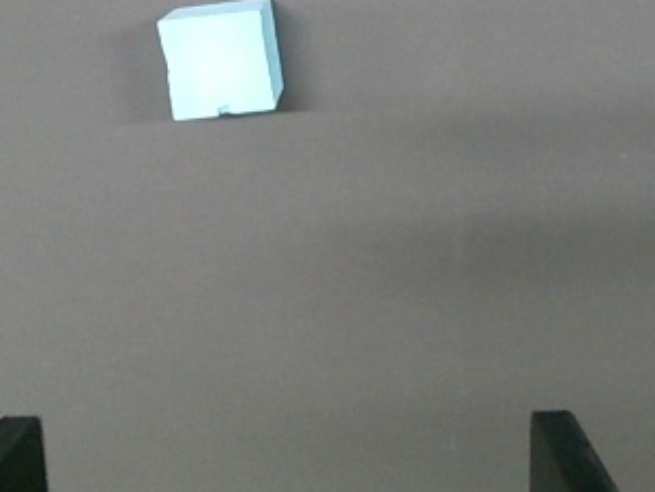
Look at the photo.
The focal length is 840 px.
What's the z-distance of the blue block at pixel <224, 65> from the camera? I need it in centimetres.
Depth: 47.0 centimetres.
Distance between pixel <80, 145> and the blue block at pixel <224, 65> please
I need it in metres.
They're about 0.136 metres apart.
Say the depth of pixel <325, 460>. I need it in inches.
25.1 inches or so.
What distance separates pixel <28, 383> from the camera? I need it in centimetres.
Its depth is about 61.8 centimetres.
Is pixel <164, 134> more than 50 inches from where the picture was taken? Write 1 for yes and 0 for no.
0
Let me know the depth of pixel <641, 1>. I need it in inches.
Somewhere near 19.8 inches.
